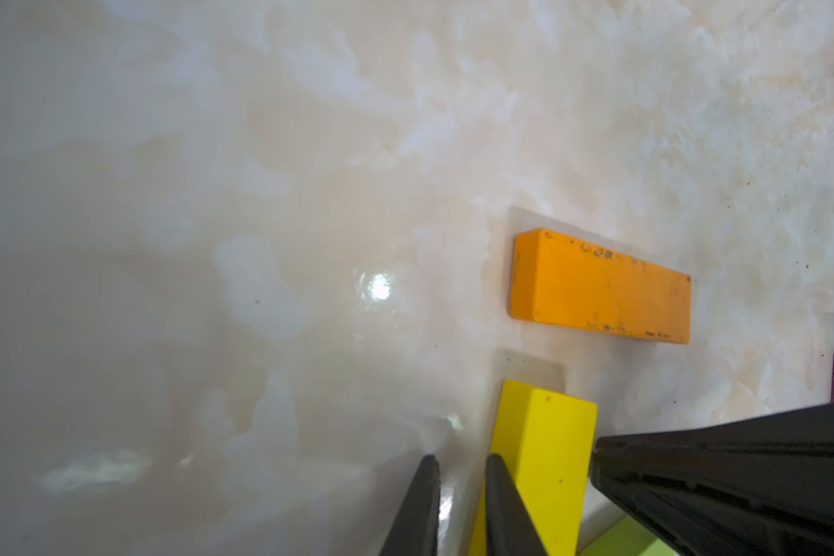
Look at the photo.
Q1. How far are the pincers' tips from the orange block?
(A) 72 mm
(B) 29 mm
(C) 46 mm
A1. (A) 72 mm

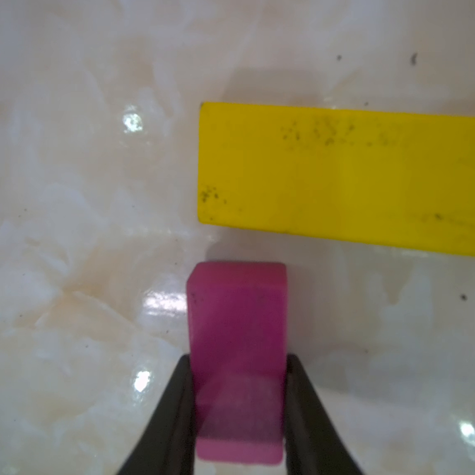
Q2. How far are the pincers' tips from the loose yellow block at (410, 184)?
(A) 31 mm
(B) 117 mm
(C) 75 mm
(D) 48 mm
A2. (C) 75 mm

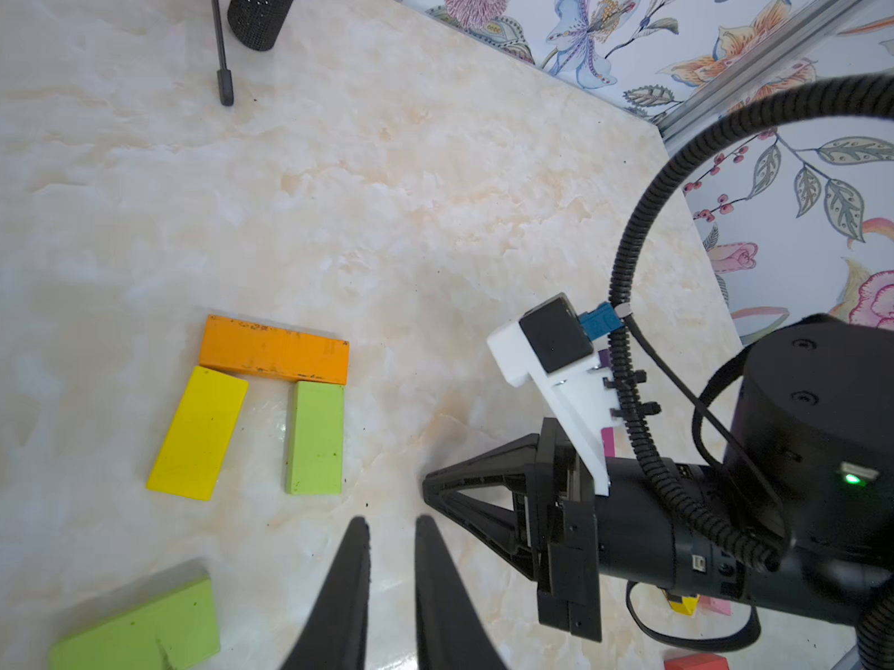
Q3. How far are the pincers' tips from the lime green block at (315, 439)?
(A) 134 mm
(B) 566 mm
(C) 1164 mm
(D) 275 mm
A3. (A) 134 mm

